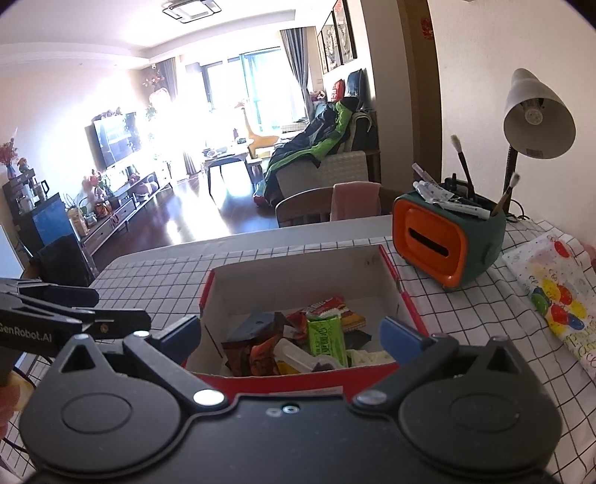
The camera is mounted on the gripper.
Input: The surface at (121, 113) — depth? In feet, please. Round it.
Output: 10ft.
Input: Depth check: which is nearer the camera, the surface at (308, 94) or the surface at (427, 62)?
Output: The surface at (427, 62).
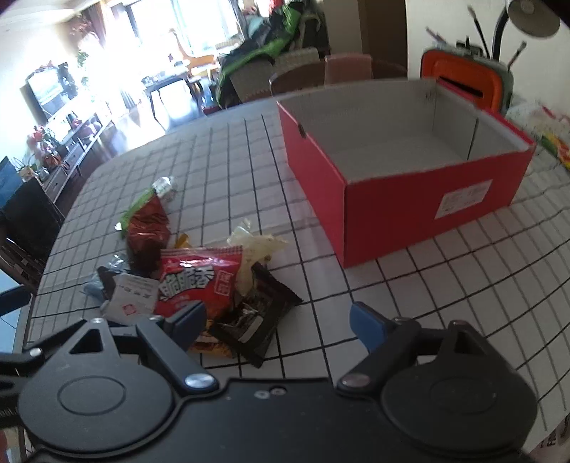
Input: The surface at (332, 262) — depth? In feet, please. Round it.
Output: 1ft.
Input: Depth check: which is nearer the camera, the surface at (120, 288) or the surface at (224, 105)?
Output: The surface at (120, 288).
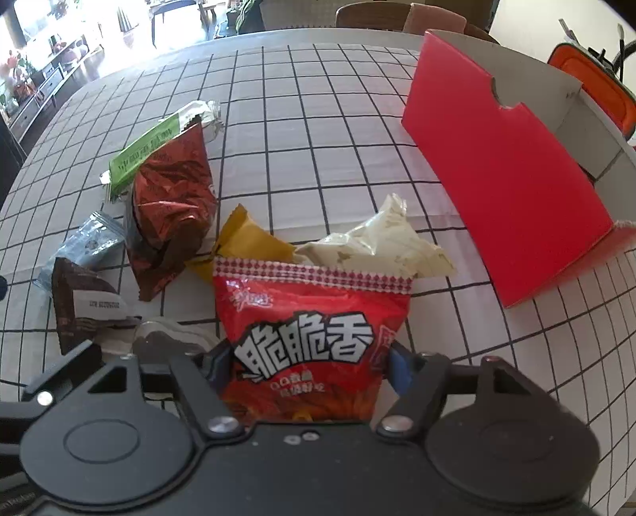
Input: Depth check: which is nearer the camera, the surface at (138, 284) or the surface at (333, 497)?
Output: The surface at (333, 497).
